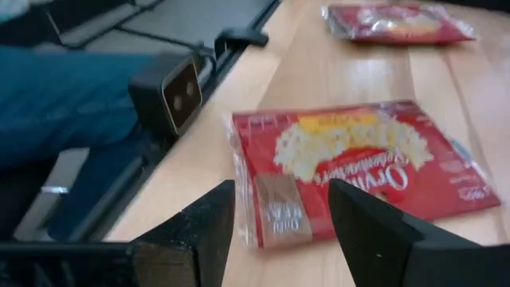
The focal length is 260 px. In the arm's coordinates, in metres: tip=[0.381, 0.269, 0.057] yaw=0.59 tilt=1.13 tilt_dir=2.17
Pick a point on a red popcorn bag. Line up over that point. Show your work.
Red popcorn bag: pixel (355, 168)
Spot straight below the gripper: (276, 231)
Error right in the image ≈ 0.053 m
Error up in the image ≈ 0.043 m
Image right, in the arm's axes = (cos(yaw), sin(yaw)) = (cos(0.59), sin(0.59)) = (0.831, 0.556)
Image up, in the arm's axes = (-sin(yaw), cos(yaw)) = (-0.556, 0.831)
Move = error right × image right + error up × image up = 0.053 × (0.831, 0.556) + 0.043 × (-0.556, 0.831) = (0.020, 0.065) m
Target = tip + move = (0.381, 0.269) + (0.020, 0.065) = (0.401, 0.334) m
Length of the move = √(0.020² + 0.065²) = 0.068 m
Lined up before the move (within 0.02 m)? 0.068 ≥ 0.02, so no
